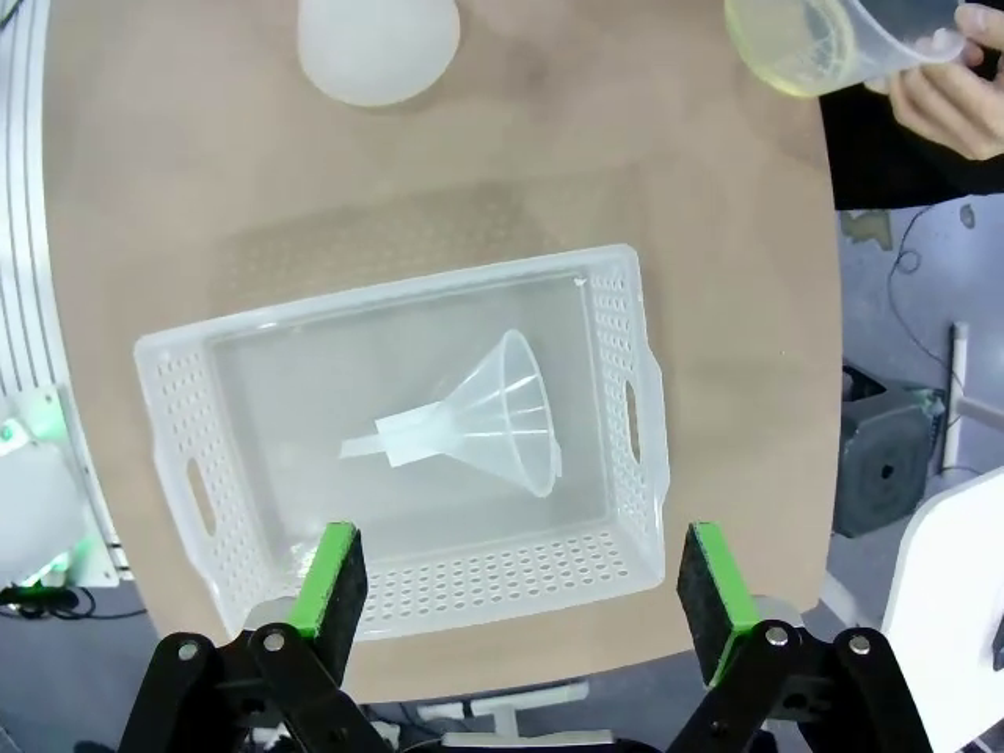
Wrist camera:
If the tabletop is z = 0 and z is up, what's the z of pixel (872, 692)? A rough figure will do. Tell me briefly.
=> It's 318 mm up.
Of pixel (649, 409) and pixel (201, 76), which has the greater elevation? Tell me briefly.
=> Pixel (649, 409) is higher.
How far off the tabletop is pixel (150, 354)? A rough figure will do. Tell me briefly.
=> Its height is 73 mm.
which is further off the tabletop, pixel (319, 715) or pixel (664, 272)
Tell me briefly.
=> Pixel (319, 715) is higher.
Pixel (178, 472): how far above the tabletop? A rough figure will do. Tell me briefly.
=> It's 74 mm up.
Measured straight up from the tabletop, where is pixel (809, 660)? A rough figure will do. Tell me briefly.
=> Its height is 303 mm.
